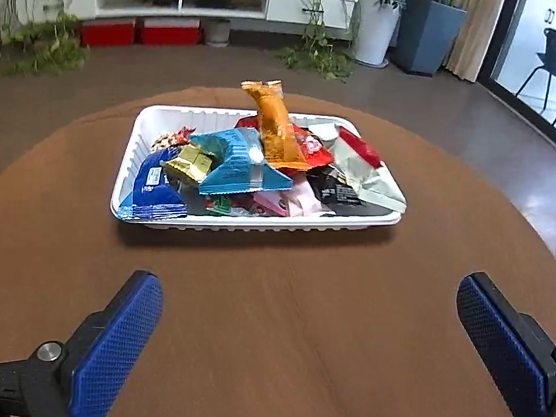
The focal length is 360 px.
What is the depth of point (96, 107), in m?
1.48
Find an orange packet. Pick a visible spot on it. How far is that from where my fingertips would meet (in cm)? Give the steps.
Where the fingertips would meet: at (309, 267), depth ≈ 13.1 cm
Orange packet: at (279, 145), depth ≈ 41.6 cm
Ahead = object depth - fingertip depth = 41.6 - 13.1 = 28.5 cm
Right of the fingertips ≈ -3.5 cm
Down from the fingertips ≈ -6.8 cm
Total distance = sqrt(ahead^2 + right^2 + down^2) = sqrt(28.5^2 + (-3.5)^2 + (-6.8)^2) = 29.5 cm
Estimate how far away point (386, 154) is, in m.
0.62
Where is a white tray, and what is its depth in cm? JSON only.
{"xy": [160, 119], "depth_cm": 50.6}
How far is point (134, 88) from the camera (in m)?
1.68
